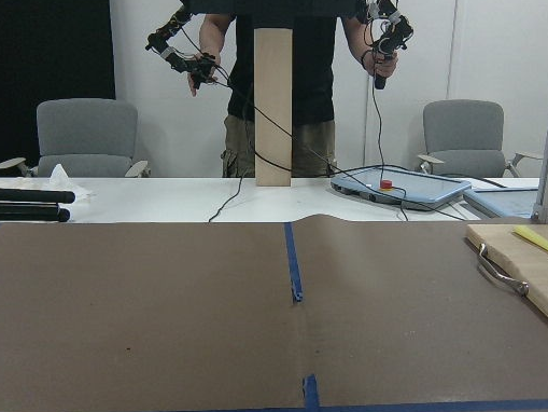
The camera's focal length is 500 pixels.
Can you tell how far the spot at [501, 112] is from the camera?

About 245.3 centimetres.

From the camera, how far is the spot at [260, 119]?

About 127.7 centimetres.

The spot at [437, 196] — depth?

About 112.0 centimetres.

I'd like the distance from the camera to the spot at [149, 273].

About 55.7 centimetres.

I'm wondering how far the spot at [134, 410] is from the spot at [501, 112].

About 251.5 centimetres.

